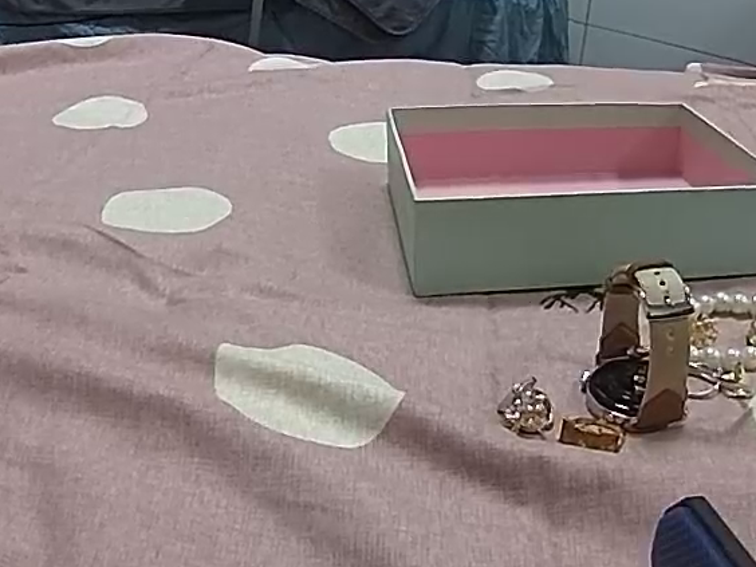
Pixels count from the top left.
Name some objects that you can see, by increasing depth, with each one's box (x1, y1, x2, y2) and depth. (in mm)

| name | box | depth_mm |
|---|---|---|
| small brown hair clip | [558, 416, 625, 452] | 273 |
| gold hair claw clip | [496, 377, 556, 437] | 291 |
| brown strap wristwatch | [583, 263, 696, 432] | 297 |

